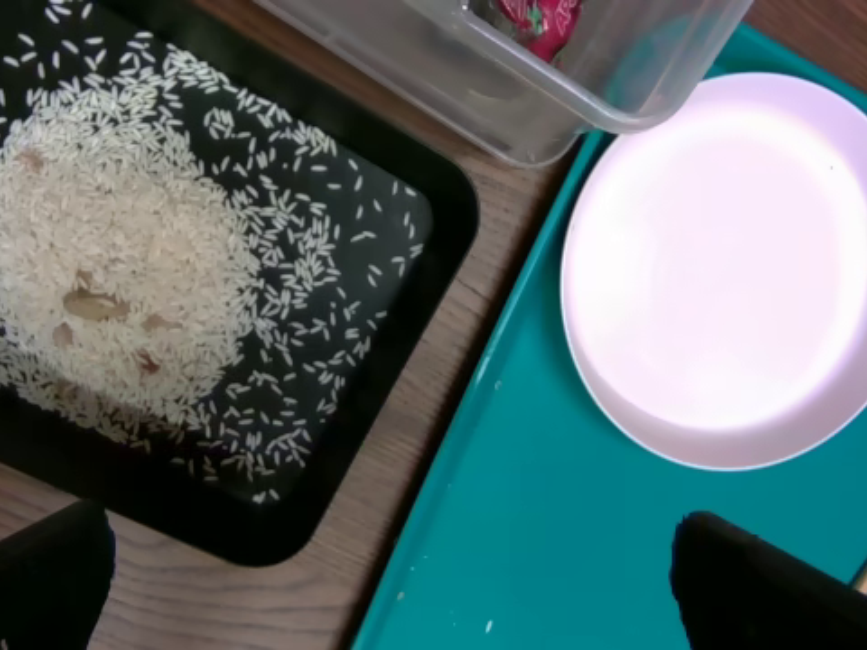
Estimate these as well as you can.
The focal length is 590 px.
**I need to know whether the black tray at column 439, row 271 is less than 12 centimeters from the hand's fingertips. (Y/N)**
N

